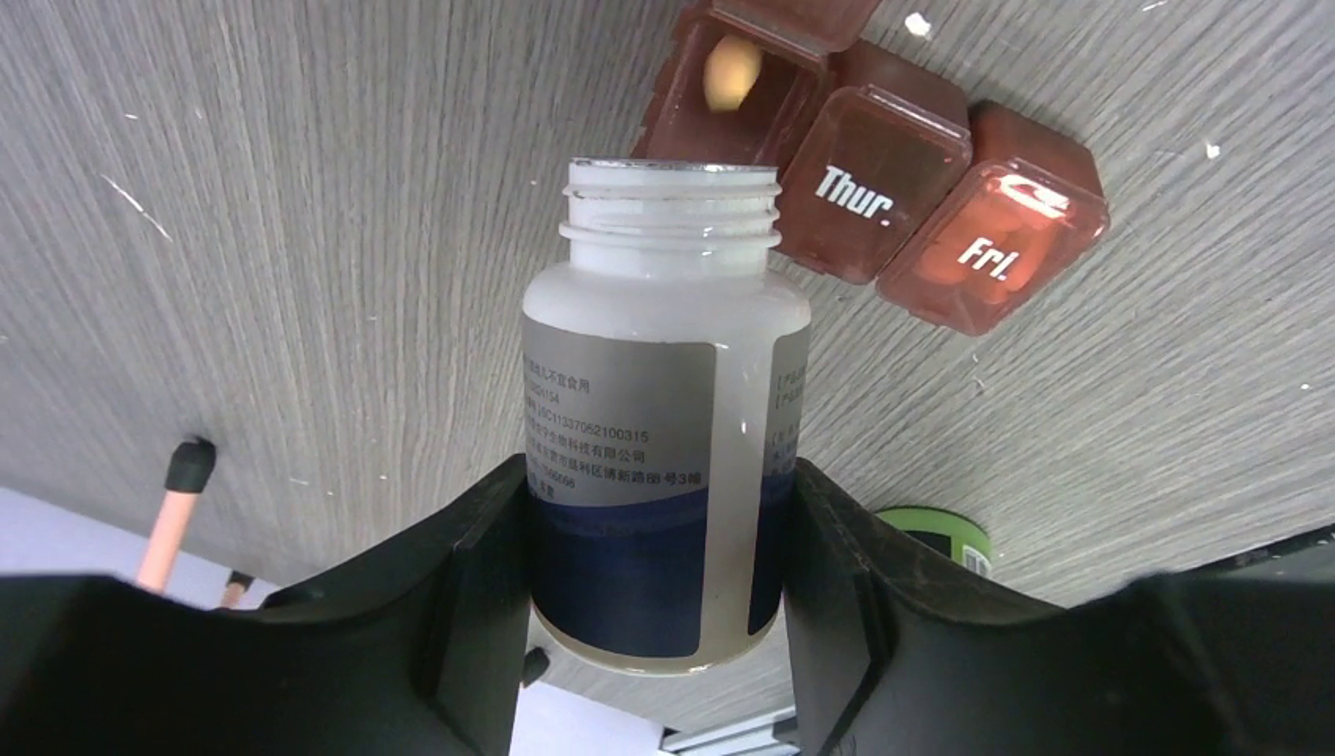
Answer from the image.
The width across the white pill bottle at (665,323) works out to 4.4 centimeters.
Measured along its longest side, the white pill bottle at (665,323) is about 8.3 centimeters.
